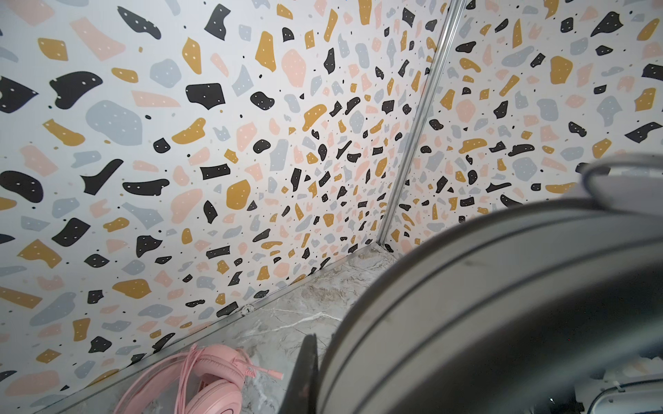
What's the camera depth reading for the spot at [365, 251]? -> 37.2 inches
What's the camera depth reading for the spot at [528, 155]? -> 25.2 inches
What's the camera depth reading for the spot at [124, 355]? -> 19.4 inches
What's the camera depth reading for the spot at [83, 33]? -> 10.7 inches
